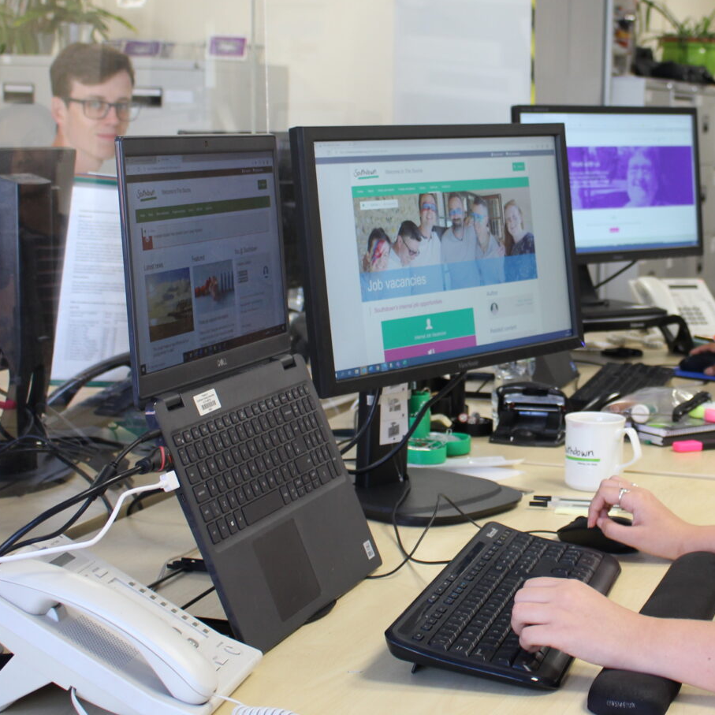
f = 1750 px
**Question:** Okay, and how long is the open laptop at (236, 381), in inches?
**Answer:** 15 inches

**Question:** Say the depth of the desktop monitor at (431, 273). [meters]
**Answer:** 1.62 meters

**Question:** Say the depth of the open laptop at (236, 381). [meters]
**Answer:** 1.38 meters

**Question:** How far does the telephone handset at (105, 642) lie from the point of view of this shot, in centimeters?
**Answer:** 121 centimeters

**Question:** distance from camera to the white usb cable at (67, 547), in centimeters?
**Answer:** 123 centimeters

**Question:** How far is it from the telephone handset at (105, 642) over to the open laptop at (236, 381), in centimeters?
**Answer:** 25 centimeters

